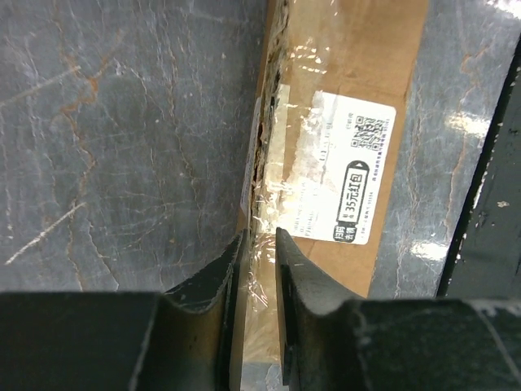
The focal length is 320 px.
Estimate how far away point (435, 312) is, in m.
0.04
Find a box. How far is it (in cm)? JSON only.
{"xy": [340, 56], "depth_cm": 15.5}
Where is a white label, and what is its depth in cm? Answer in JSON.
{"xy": [343, 144], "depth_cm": 16.4}
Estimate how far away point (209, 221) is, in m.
0.23
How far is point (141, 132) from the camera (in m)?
0.22
